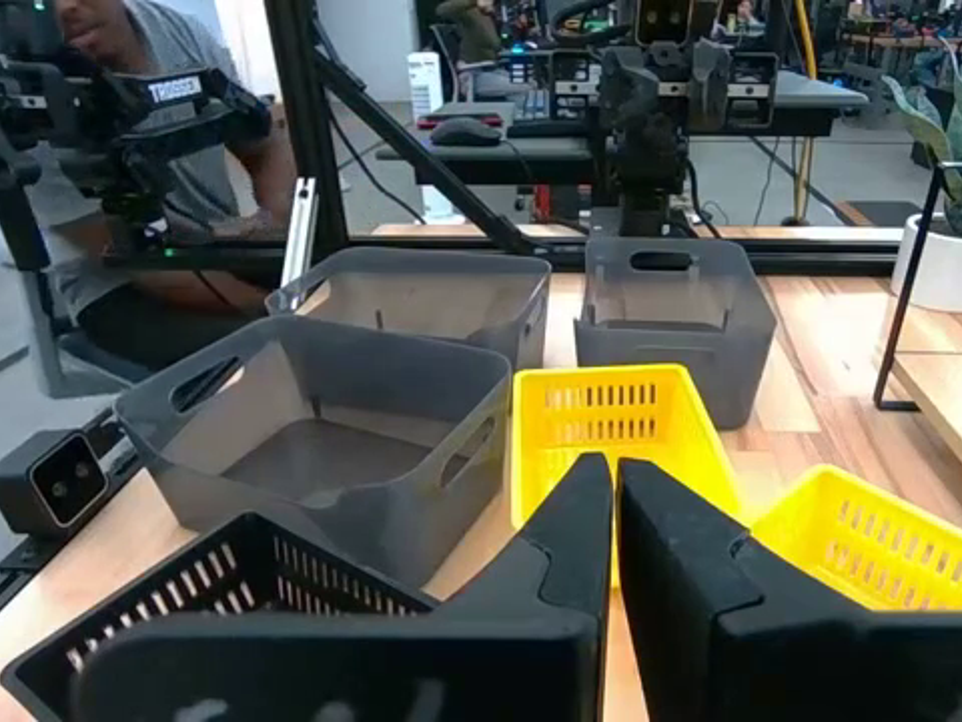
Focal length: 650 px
Aligning with the yellow basket at pixel (848, 532). Lateral correction? Vertical correction? Answer: Right 140 millimeters and down 144 millimeters
how far do the fingers have to go forward to get to the dark grey basket at pixel (345, 442) Answer: 316 millimeters
Tell me the horizontal and vertical moves to align the end effector with the black perforated basket at pixel (251, 568). Answer: Left 158 millimeters and down 145 millimeters
gripper pushed 300 millimeters where it points... still short of the black perforated basket at pixel (251, 568)? Write 1 for yes and 0 for no. Answer: 0
Quick check: fingertips to the yellow basket at pixel (848, 532), along the approach axis, how far? Answer: 189 millimeters
